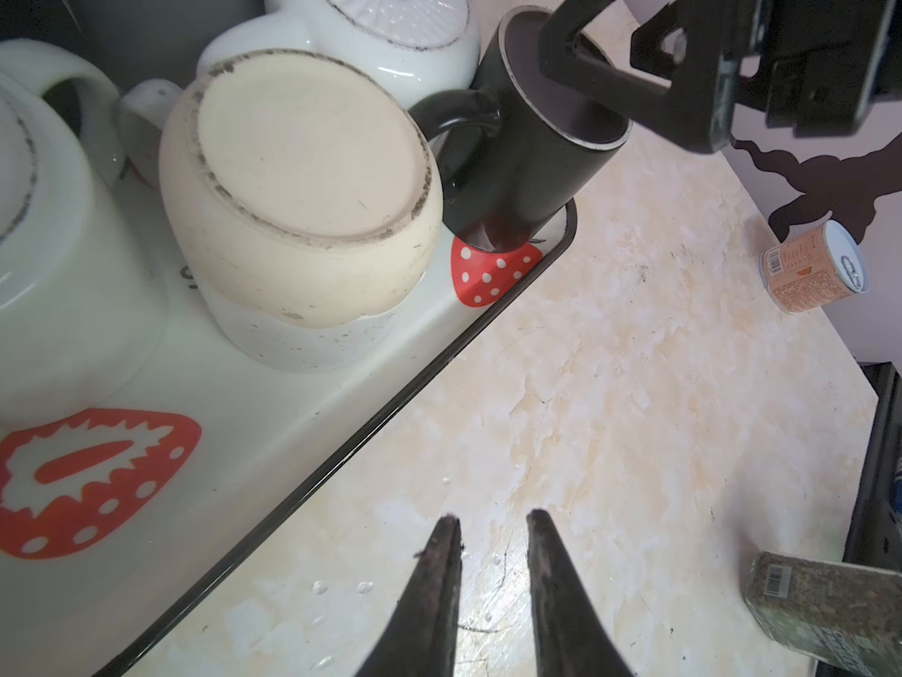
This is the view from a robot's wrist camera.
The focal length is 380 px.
In photo terms, if a rope tied to the white strawberry tray near column 107, row 511 is pulled leftwards, does the white strawberry tray near column 107, row 511 move toward the centre or away from the centre?
[1] toward the centre [2] away from the centre

[2]

The white strawberry tray near column 107, row 511 would fall on which page of a book spread, left or right, if the image is printed as-is?
[1] left [2] right

[1]

